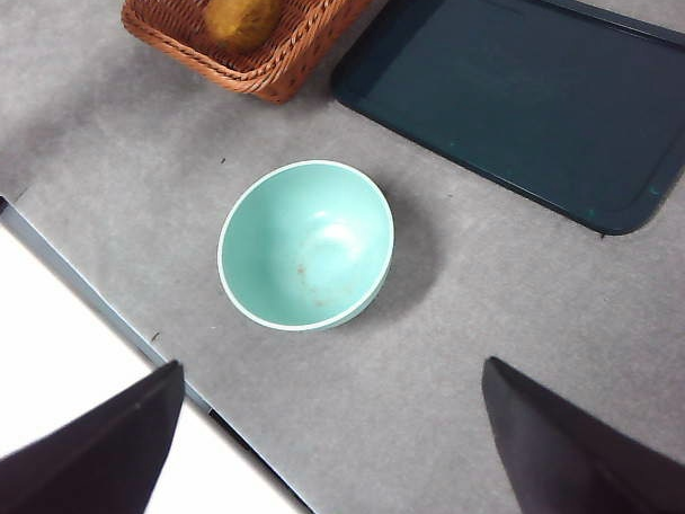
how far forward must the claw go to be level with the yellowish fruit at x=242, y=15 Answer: 14.4 in
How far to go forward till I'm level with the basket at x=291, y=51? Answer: 12.2 in
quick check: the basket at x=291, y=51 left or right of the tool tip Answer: left
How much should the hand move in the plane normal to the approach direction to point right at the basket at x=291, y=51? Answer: 1.3 in left / 3.0 in up
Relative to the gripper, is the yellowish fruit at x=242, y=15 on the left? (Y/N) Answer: Y
